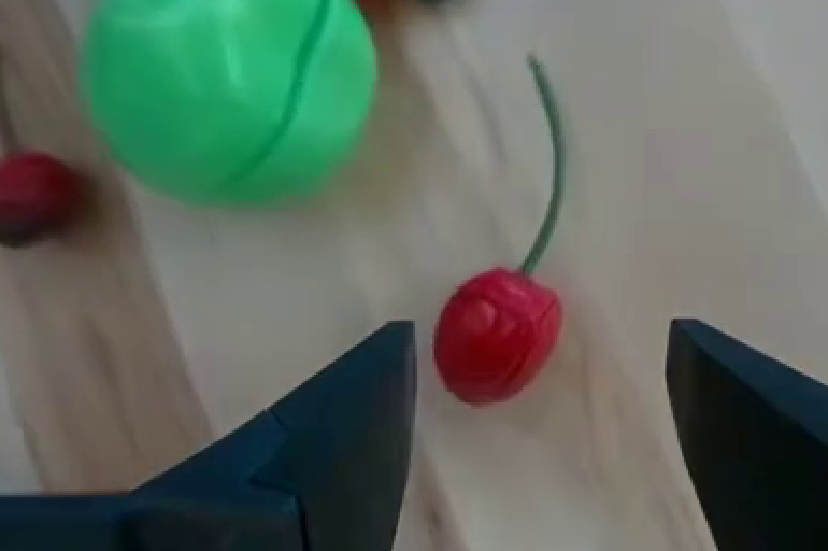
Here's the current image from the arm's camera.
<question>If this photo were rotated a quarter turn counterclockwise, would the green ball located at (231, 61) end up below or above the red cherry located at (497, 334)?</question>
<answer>below</answer>
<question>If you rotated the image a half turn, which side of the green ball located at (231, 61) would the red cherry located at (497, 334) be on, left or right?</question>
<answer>left</answer>
